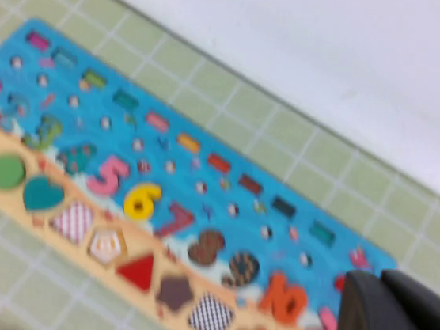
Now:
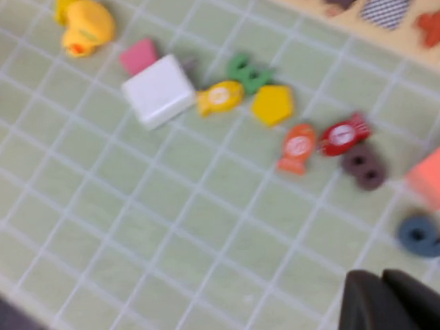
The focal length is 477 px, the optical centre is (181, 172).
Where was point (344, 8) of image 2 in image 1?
[174, 310]
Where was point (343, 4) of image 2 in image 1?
[174, 306]
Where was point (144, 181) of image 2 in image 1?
out of view
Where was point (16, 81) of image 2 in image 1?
out of view
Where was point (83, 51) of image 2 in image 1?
out of view
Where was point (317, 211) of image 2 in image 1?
out of view
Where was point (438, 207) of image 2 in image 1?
out of view
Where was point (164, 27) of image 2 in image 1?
out of view
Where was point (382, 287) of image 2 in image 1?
on the gripper
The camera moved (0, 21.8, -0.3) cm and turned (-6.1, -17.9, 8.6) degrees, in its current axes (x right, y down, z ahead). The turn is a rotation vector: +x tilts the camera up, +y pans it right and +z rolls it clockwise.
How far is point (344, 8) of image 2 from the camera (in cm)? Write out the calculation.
Same point in image 1: (174, 310)
Lens distortion: small
Without the rotation = (174, 310) rotated by (6.1, 17.9, -8.6) degrees = (343, 250)
Disparity in y = 250 - 8 = 242 px
Pixels from centre = 250 - 172 = 78 px
Depth = (focal length · move down - pixels from centre · move ahead) / disparity = (477 · 21.8 - 78 · (-0.3)) / 242 = (10398.6 - (-23.4)) / 242 = 10422 / 242 = 43.1 cm
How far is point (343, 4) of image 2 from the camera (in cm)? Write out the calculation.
Same point in image 1: (174, 306)
Lens distortion: small
Without the rotation = (174, 306) rotated by (6.1, 17.9, -8.6) degrees = (343, 246)
Disparity in y = 246 - 4 = 242 px
Pixels from centre = 246 - 172 = 74 px
Depth = (focal length · move down - pixels from centre · move ahead) / disparity = (477 · 21.8 - 74 · (-0.3)) / 242 = (10398.6 - (-22.2)) / 242 = 10420.8 / 242 = 43.1 cm
